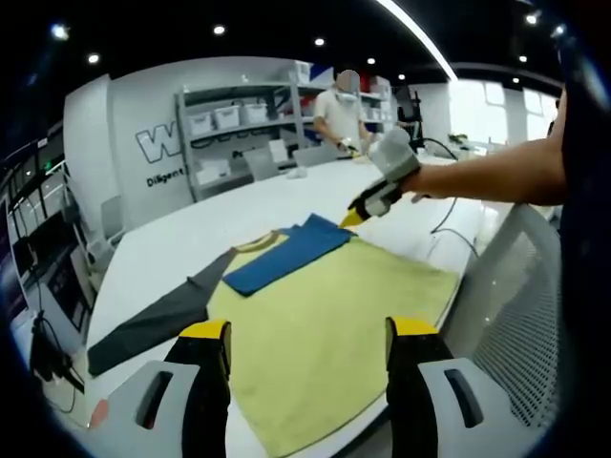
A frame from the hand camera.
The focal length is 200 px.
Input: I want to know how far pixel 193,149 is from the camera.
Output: approx. 2217 millimetres
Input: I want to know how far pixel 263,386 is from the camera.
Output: approx. 174 millimetres
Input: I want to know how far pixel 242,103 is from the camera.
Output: approx. 2457 millimetres
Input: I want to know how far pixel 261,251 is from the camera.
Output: approx. 445 millimetres
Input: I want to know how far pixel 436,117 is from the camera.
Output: approx. 3907 millimetres
